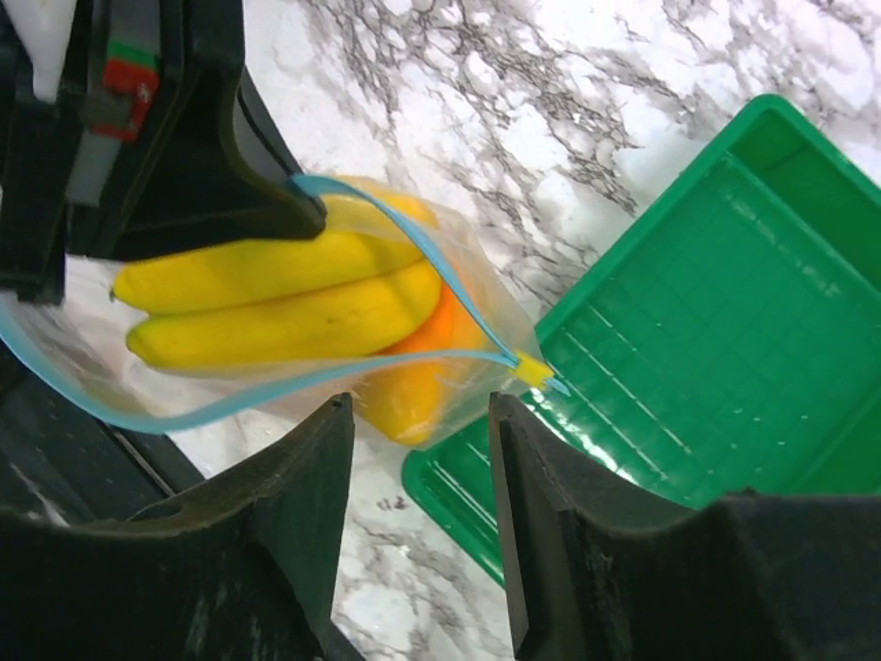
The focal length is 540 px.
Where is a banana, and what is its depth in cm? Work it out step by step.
Position in the image: (350, 320)
Opposite edges: (144, 360), (438, 298)
Size in the image = √((438 − 144)² + (360 − 298)²) = 300 px
Real size ≈ 13.7 cm
Depth = focal length × real size ÷ size in the image = 540 × 13.7 ÷ 300 = 24.7 cm
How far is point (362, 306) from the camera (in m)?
0.243
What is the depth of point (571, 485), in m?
0.082
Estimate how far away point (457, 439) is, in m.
0.403
